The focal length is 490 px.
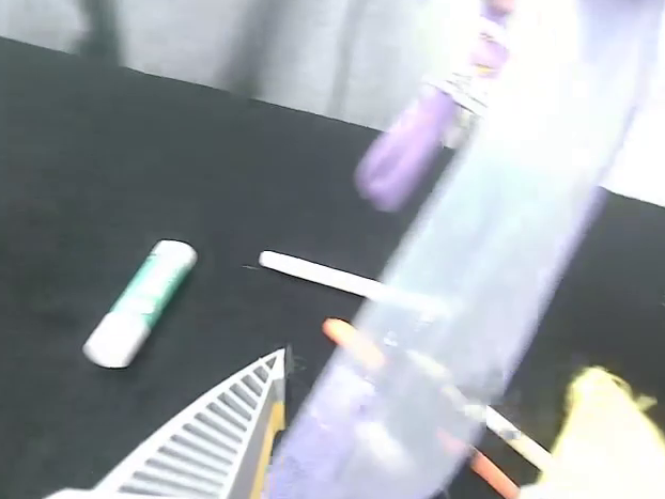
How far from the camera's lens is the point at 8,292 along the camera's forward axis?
27.2 cm

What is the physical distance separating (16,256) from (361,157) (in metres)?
0.28

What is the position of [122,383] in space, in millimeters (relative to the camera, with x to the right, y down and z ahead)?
(-111, 71, 257)

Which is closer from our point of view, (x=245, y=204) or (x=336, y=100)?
(x=245, y=204)

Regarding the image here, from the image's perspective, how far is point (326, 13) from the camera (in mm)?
510

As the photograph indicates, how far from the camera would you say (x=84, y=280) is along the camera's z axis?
0.29 metres

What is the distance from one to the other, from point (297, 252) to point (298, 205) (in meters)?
0.05

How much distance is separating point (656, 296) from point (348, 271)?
0.30 meters

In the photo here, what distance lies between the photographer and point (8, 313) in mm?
263

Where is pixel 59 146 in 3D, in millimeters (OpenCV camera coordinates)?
(-202, -76, 356)

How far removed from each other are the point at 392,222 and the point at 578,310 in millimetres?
165

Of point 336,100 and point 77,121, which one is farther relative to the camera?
point 336,100

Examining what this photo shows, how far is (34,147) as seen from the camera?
0.35 m

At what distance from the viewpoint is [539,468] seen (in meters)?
0.29

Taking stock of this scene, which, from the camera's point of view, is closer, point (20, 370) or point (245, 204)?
point (20, 370)

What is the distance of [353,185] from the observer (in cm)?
41.9

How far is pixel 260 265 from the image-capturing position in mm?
337
